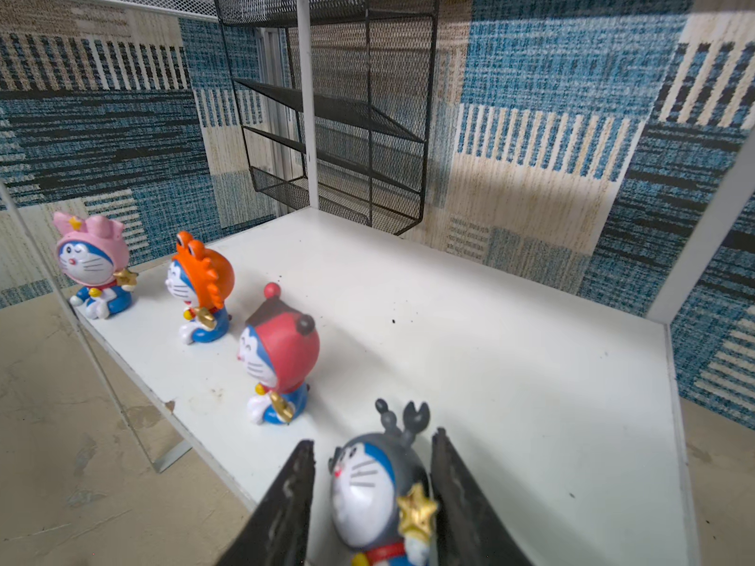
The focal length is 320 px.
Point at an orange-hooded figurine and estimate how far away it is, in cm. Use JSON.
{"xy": [201, 272], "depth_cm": 14.2}
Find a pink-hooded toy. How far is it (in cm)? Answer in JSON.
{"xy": [91, 248], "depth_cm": 16.0}
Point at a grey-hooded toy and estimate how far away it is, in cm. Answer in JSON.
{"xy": [383, 510], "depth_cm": 8.1}
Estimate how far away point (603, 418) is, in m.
0.13
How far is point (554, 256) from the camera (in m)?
0.43
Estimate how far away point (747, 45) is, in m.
0.27
